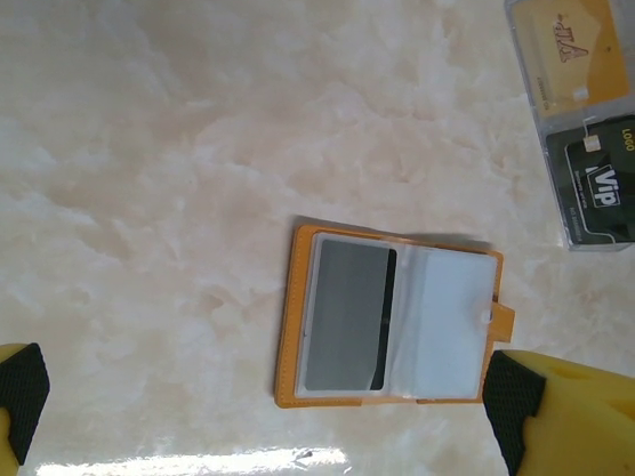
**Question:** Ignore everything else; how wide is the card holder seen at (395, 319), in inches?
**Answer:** 3.9

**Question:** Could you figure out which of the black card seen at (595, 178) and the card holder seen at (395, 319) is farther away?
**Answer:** black card

